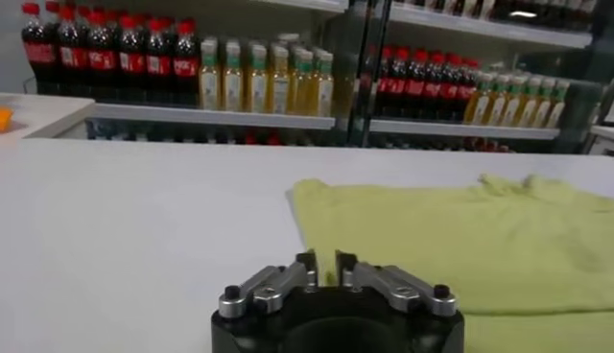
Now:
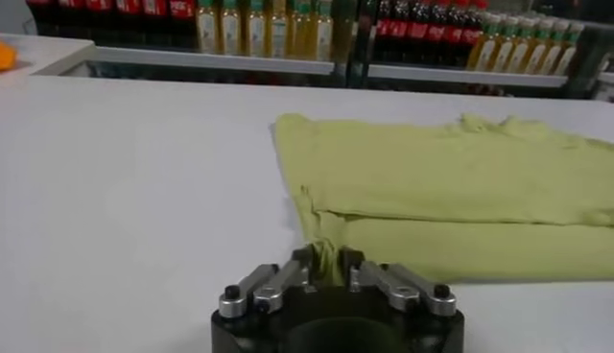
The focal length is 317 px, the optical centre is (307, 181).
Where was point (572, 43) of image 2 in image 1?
[560, 99]
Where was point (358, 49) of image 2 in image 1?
[359, 105]
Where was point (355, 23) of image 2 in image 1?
[357, 80]
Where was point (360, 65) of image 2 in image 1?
[361, 120]
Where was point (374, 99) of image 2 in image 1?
[388, 158]
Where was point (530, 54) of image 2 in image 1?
[522, 108]
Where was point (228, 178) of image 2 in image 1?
[248, 262]
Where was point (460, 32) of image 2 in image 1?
[455, 88]
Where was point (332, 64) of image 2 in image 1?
[333, 119]
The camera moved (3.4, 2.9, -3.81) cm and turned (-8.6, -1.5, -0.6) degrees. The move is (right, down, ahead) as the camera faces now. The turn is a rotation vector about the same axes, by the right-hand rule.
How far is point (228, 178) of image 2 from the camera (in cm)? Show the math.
In image 1: (248, 262)
Lens distortion: small
Corrected for the turn = (248, 262) rotated by (8.6, 1.5, 0.6) degrees = (257, 212)
Parallax in y = 212 - 178 = 34 px
Pixels from centre = 212 - 181 = 31 px
Depth = (focal length · move down - pixels from centre · move ahead) / parallax = (317 · 2.9 - 31 · (-3.81)) / 34 = (919.3 - (-118.11)) / 34 = 1037.41 / 34 = 30.5 cm
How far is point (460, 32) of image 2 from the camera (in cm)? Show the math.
In image 1: (455, 88)
Lens distortion: small
Corrected for the turn = (455, 88) rotated by (8.6, 1.5, 0.6) degrees = (476, 34)
Parallax in x = 476 - 460 = 16 px
Pixels from centre = 476 - 307 = 169 px
Depth = (focal length · move right - pixels from centre · move ahead) / parallax = (317 · 3.4 - 169 · (-3.81)) / 16 = (1077.8 - (-643.89)) / 16 = 1721.69 / 16 = 107.6 cm
